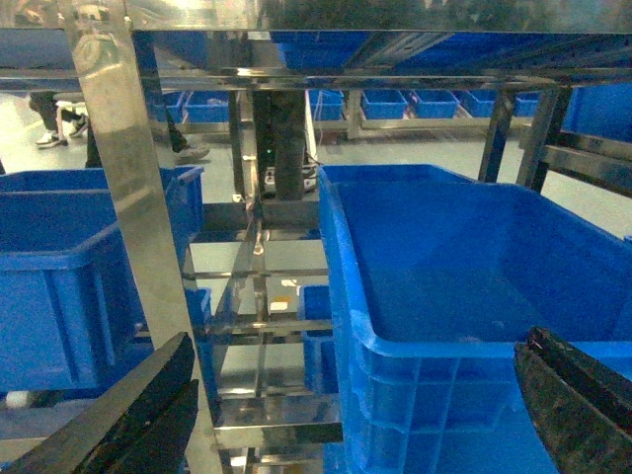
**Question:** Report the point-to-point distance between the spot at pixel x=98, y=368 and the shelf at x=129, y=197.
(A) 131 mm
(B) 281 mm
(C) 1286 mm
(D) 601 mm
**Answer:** B

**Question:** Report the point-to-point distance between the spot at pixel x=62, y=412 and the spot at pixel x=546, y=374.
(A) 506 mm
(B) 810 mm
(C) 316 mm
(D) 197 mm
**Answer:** A

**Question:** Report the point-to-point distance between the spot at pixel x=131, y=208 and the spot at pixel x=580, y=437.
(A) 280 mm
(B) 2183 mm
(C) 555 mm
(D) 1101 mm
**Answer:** A

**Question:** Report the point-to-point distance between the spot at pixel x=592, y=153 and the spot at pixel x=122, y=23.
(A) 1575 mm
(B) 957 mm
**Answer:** B

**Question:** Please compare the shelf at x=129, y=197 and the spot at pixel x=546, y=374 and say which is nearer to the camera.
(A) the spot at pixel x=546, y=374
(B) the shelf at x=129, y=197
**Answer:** A

